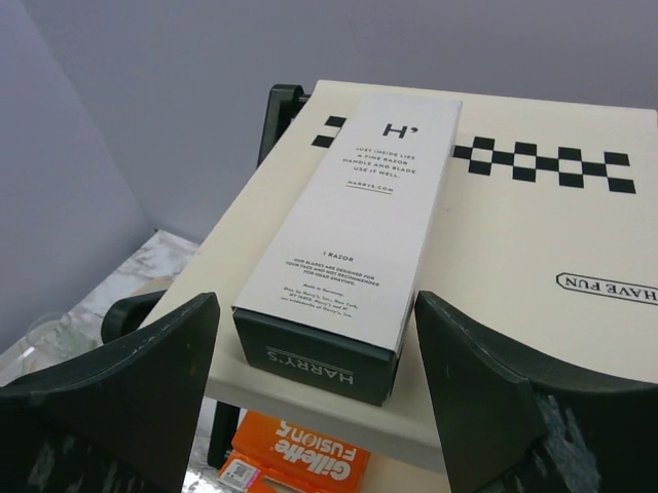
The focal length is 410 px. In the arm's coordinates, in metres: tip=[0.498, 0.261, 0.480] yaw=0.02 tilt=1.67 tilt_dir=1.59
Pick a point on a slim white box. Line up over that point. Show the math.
Slim white box: at (323, 305)
Going straight down, the gripper lands at: (315, 301)
Gap right in the picture ≈ 0.004 m
Gap up in the picture ≈ -0.011 m
Picture right, in the arm's axes = (cos(yaw), sin(yaw)) = (cos(0.02), sin(0.02)) = (1.000, 0.020)
Picture up, in the arm's axes = (-sin(yaw), cos(yaw)) = (-0.020, 1.000)
Move = gap right × picture right + gap up × picture up = 0.004 × (1.000, 0.020) + (-0.011) × (-0.020, 1.000) = (0.004, -0.011) m
New position = tip + move = (0.498, 0.261) + (0.004, -0.011) = (0.502, 0.250) m
Length of the move = √(0.004² + (-0.011)²) = 0.012 m
Lined up before moving (within 0.02 m)? 0.012 < 0.02, so yes
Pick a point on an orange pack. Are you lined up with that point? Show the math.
Orange pack: at (302, 459)
Going straight down, the gripper lands at: (315, 301)
Gap right in the picture ≈ -0.026 m
Gap up in the picture ≈ 0.011 m, after correcting for the viewing angle (in raw pixels, the point is below the landing spot)
Picture right, in the arm's axes = (cos(yaw), sin(yaw)) = (cos(0.02), sin(0.02)) = (1.000, 0.020)
Picture up, in the arm's axes = (-sin(yaw), cos(yaw)) = (-0.020, 1.000)
Move = gap right × picture right + gap up × picture up = -0.026 × (1.000, 0.020) + 0.011 × (-0.020, 1.000) = (-0.026, 0.010) m
New position = tip + move = (0.498, 0.261) + (-0.026, 0.010) = (0.472, 0.271) m
Length of the move = √((-0.026)² + 0.010²) = 0.028 m
Lined up (within 0.02 m)? 0.028 ≥ 0.02, so no
